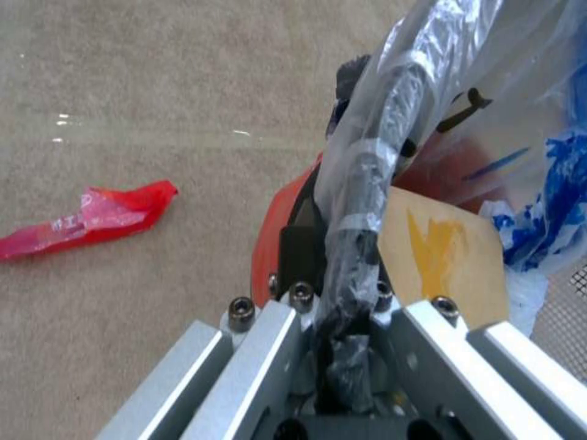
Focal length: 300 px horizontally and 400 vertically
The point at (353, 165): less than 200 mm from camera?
yes

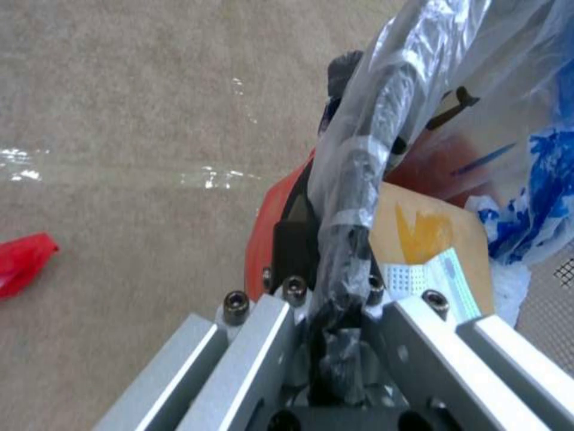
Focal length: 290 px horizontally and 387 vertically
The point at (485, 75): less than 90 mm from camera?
no

